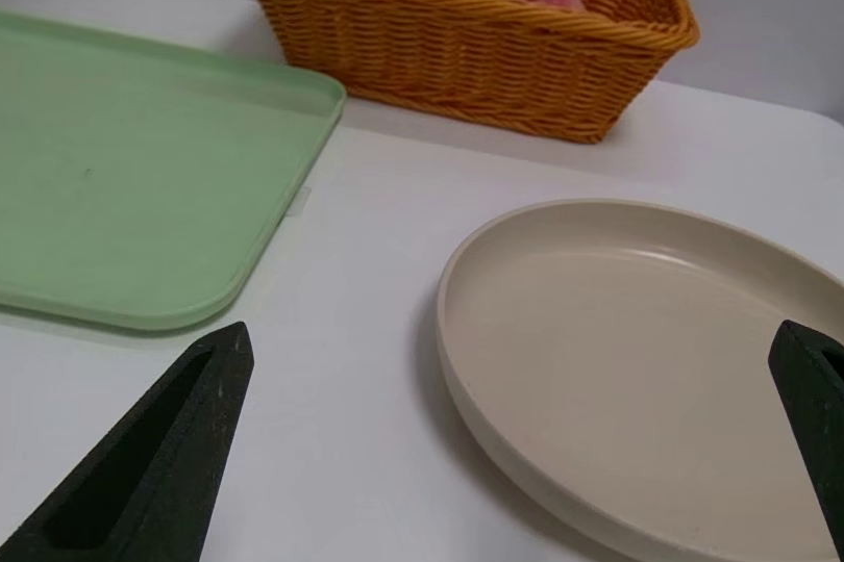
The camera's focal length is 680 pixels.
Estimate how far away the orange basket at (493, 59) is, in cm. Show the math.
True span: about 23.1 cm
Edges: (305, 68), (660, 68)
Span in the image = 660 - 305 = 355 px
Depth = focal length * true span / span in the image = 680 * 23.1 / 355 = 44.2 cm
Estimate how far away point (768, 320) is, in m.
0.33
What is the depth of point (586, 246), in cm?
34.3
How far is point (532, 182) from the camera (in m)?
0.42
